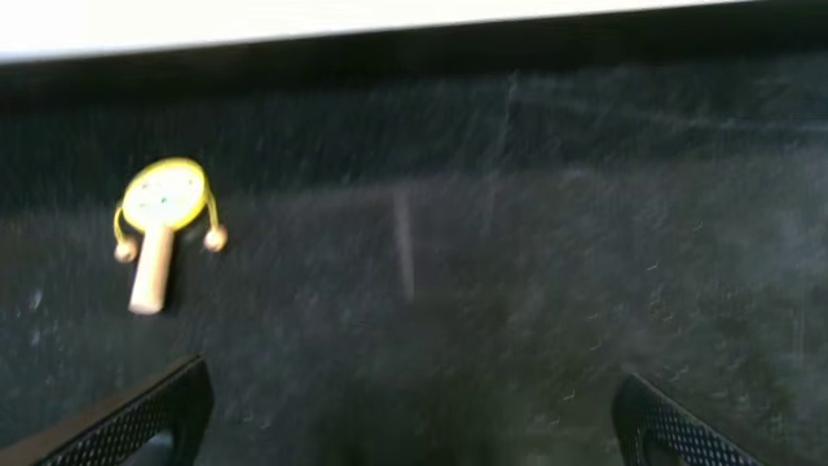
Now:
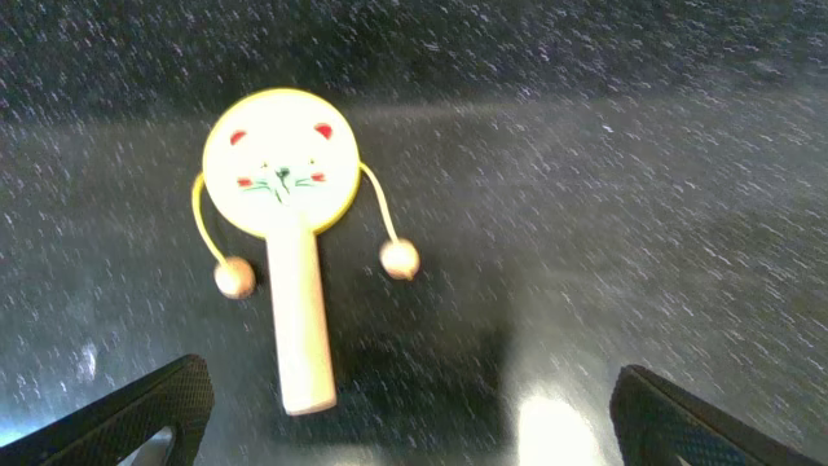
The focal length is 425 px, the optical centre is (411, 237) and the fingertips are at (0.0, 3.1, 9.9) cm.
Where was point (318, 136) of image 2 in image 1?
[187, 184]
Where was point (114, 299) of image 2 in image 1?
[60, 270]
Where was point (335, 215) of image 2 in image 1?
[185, 221]
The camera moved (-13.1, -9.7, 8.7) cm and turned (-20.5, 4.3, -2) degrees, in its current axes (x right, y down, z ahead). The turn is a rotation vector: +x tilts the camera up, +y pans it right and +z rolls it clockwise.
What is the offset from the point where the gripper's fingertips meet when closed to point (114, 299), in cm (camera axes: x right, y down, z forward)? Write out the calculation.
In image 1: (60, 270)
Lens distortion: small
Without the rotation = (60, 270) rotated by (20.5, -4.3, 2) degrees = (-13, 97)
Parallax in y = 97 - 299 = -202 px
Pixels from centre = 97 - 237 = -140 px
Depth = (focal length × move down - pixels from centre × move ahead) / parallax = (425 × (-9.7) - (-140) × 8.7) / (-202) = (-4122.5 - (-1218)) / (-202) = -2904.5 / (-202) = 14.4 cm
Right of the camera = (x - centre x) × depth / focal length = (114 - 411) × 14.4 / 425 = -10.1 cm
Down from the camera = (y - centre y) × depth / focal length = (299 - 237) × 14.4 / 425 = 2.1 cm
From the fingertips = (right, down, depth) - fingertips = (-10.1, 2.1, 14.4) - (0.0, 3.1, 9.9) = (-10.1, -1.0, 4.5) cm
Between the fingers? no
